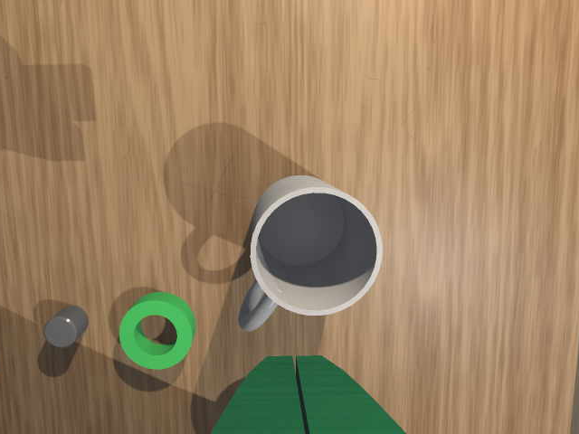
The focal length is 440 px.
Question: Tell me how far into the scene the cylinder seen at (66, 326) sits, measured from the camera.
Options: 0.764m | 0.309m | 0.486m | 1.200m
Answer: 0.309m

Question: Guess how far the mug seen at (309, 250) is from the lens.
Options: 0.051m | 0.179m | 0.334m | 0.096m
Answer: 0.334m

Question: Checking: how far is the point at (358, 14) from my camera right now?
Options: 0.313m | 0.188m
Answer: 0.313m

